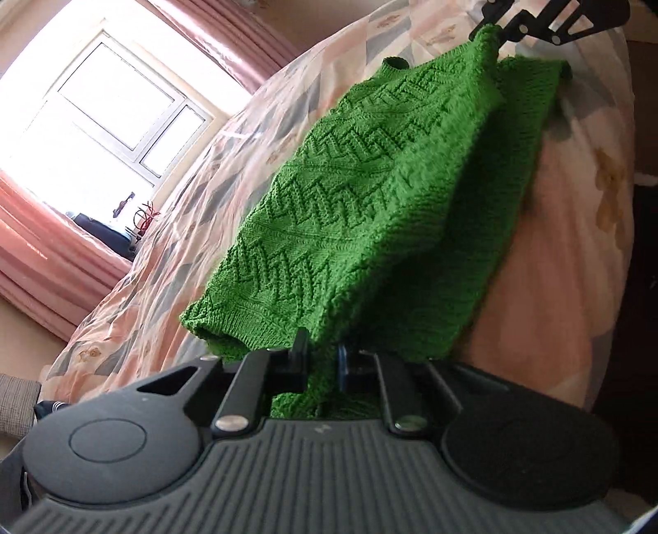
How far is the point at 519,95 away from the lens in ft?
0.540

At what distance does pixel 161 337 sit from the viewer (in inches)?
17.23

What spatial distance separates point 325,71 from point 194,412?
0.715 meters

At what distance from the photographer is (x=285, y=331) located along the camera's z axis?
0.204 metres

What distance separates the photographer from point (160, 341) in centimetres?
43.3

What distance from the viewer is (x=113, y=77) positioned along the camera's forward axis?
1.900 m

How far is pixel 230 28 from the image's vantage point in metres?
1.580

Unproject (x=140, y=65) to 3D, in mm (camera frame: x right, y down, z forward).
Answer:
(-1687, -1808, 1988)

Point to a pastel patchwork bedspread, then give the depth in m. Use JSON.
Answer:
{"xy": [197, 229], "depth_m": 0.673}

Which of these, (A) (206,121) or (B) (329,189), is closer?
(B) (329,189)

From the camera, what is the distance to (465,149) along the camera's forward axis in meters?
0.139

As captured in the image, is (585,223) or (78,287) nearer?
(585,223)

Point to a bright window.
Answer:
[110,107]

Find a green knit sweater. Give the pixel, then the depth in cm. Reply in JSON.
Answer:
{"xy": [370, 197], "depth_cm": 20.9}

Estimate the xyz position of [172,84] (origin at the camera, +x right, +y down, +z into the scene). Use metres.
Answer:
(-1.398, -1.633, 2.220)

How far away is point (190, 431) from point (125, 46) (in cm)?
324.8

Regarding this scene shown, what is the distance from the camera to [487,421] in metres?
0.054

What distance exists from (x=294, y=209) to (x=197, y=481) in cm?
23.5

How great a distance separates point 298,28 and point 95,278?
2299mm

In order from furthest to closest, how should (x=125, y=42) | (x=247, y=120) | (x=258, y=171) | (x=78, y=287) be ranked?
1. (x=125, y=42)
2. (x=78, y=287)
3. (x=247, y=120)
4. (x=258, y=171)
